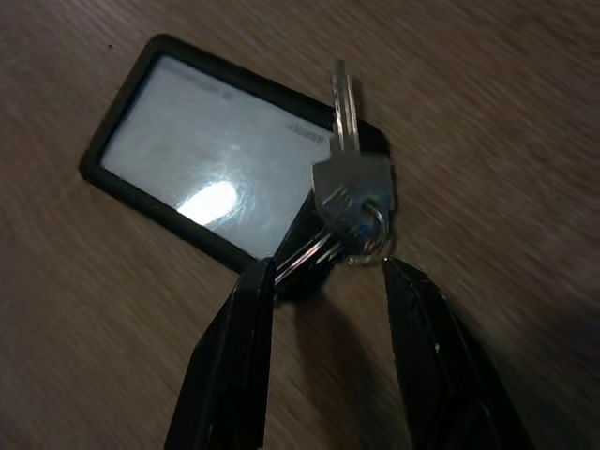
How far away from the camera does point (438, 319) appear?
0.079 m

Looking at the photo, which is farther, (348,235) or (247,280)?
(348,235)

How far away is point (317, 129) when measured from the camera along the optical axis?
0.437ft

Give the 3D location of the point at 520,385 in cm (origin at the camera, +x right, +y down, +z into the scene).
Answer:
(6.6, 4.7, 11.2)

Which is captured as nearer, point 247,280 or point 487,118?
point 247,280

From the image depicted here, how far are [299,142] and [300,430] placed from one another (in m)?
0.098

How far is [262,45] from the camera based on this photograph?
14.4cm

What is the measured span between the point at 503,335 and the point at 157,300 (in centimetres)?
11.9

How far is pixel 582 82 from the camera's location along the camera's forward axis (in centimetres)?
11.7

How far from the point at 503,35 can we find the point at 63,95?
6.92 inches

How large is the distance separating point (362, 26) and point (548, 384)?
0.131m

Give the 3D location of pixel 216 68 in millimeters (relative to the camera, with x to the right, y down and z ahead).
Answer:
(-33, -62, 146)

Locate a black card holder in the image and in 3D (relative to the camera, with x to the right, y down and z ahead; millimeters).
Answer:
(212, 178), at (-32, -18, 140)

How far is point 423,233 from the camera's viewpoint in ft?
0.404

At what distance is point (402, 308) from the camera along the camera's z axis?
0.091 m

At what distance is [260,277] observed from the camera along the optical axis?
9.4cm

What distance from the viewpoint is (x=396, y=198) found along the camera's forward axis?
126mm

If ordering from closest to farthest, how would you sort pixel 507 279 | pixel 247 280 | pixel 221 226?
pixel 247 280, pixel 507 279, pixel 221 226
